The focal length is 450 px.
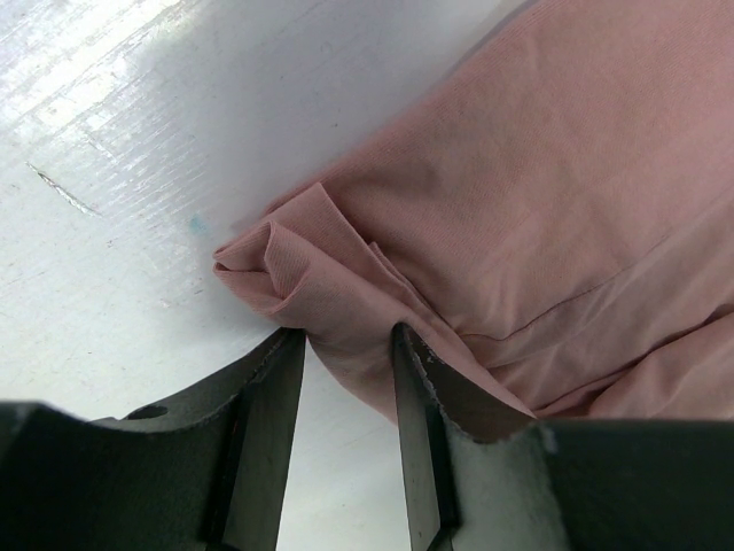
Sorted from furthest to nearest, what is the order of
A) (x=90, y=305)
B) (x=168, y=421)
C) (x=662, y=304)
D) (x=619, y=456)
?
(x=662, y=304) → (x=90, y=305) → (x=168, y=421) → (x=619, y=456)

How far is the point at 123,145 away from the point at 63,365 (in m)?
0.08

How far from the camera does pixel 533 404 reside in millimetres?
204

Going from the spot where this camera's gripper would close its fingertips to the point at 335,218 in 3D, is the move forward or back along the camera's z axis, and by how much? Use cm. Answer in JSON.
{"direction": "back", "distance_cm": 2.1}

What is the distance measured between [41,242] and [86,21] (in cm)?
5.8

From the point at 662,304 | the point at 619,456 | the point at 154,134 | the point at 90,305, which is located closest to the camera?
the point at 619,456

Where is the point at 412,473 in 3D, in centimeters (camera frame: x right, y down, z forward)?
(1.0, 4.0, 9.1)

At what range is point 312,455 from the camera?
0.636ft

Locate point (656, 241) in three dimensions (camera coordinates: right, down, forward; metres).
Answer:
(0.105, -0.013, 0.161)

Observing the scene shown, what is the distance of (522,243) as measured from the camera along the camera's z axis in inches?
5.91

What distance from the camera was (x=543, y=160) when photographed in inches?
5.32

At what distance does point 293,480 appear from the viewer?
0.658 feet

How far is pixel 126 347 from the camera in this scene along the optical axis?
143 millimetres

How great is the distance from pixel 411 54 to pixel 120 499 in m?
0.11

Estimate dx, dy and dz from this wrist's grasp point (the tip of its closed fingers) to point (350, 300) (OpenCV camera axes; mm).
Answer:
(1, -11, -16)

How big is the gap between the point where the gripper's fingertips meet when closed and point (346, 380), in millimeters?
23

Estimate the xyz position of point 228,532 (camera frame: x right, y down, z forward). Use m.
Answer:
(-0.023, 0.043, 0.075)

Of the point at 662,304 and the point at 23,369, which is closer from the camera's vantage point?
the point at 23,369

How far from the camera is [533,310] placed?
16.6 cm

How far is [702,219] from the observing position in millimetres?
162

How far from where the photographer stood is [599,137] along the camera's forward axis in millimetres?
134

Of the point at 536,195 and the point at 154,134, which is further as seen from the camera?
the point at 536,195

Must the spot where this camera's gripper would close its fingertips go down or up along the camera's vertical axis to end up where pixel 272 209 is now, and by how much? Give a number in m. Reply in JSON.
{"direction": "up", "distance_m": 0.037}

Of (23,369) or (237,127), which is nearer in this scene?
(237,127)

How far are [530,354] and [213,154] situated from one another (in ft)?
0.46

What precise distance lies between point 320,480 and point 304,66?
0.17 meters
